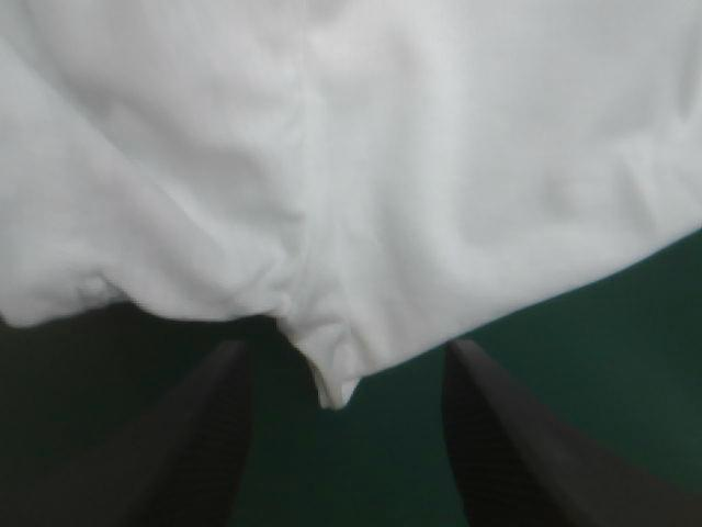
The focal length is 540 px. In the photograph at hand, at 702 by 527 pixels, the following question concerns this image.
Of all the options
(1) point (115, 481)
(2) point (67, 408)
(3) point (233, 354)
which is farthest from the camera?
(2) point (67, 408)

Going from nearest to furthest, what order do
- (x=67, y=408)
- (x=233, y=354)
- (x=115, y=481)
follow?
1. (x=115, y=481)
2. (x=233, y=354)
3. (x=67, y=408)

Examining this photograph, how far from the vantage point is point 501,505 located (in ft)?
0.275

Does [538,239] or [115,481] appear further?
[538,239]

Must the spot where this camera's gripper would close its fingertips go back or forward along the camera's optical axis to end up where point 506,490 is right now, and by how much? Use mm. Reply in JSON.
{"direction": "back", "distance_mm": 39}

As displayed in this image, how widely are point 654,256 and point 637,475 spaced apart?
123mm

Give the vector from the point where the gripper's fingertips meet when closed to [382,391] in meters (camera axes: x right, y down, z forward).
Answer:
(0.010, 0.018, 0.053)

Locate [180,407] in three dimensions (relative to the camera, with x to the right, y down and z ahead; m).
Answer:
(-0.027, 0.028, 0.088)

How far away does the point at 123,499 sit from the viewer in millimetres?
63

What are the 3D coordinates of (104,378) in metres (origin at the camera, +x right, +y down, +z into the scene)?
(-0.068, 0.040, 0.155)

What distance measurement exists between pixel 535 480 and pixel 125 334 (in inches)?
4.67

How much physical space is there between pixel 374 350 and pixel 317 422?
0.035 m

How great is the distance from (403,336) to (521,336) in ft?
0.144

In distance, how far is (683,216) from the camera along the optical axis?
16.4 cm

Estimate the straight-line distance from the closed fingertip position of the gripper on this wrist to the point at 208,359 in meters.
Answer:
0.032

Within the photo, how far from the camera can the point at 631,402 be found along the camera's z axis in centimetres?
19.4

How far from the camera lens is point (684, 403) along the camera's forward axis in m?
0.198

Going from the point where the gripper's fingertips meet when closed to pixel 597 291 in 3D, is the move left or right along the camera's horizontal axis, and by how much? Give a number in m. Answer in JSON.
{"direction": "right", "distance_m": 0.079}

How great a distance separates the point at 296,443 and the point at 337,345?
0.041 meters

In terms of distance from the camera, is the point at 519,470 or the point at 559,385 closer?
the point at 519,470

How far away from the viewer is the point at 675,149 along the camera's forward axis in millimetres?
159

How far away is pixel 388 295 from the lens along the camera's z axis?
156 mm

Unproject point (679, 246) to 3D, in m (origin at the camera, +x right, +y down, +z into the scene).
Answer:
(0.106, 0.003, 0.175)

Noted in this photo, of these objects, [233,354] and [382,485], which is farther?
[382,485]

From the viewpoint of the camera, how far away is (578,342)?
0.181m

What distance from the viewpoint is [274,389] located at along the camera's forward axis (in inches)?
6.54

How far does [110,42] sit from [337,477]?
146 millimetres
